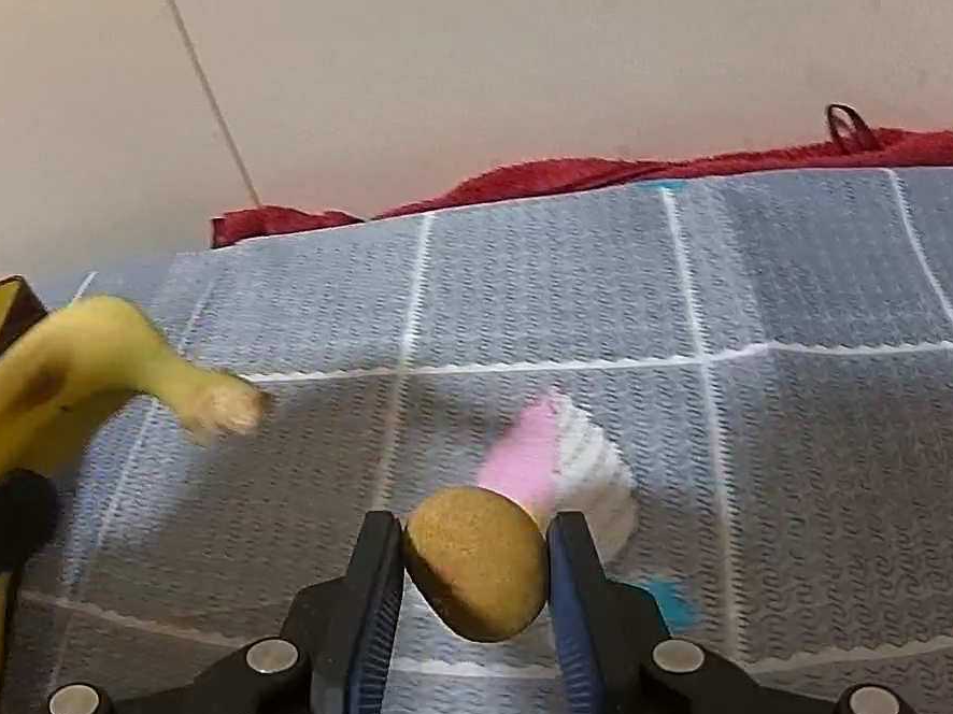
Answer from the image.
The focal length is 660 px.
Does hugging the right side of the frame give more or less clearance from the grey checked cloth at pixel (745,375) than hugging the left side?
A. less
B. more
A. less
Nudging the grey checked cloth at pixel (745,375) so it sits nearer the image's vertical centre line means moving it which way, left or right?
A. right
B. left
B. left
